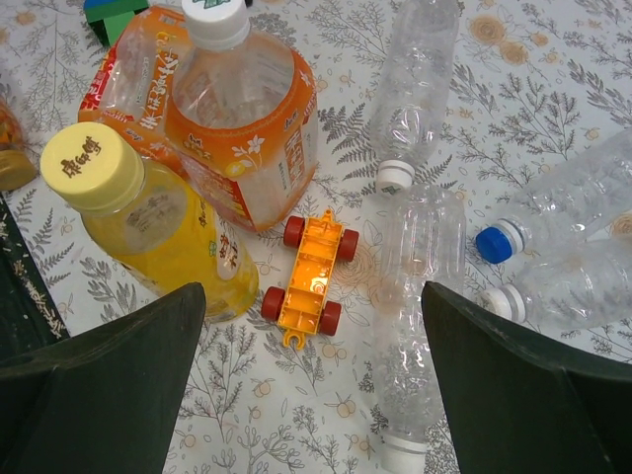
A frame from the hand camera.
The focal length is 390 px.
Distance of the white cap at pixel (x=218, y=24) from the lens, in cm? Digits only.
17.6
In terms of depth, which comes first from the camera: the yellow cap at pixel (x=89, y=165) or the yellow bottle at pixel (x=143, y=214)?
yellow cap
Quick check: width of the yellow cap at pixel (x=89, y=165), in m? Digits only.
0.033
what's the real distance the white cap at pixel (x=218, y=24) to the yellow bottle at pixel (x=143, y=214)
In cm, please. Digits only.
9.5
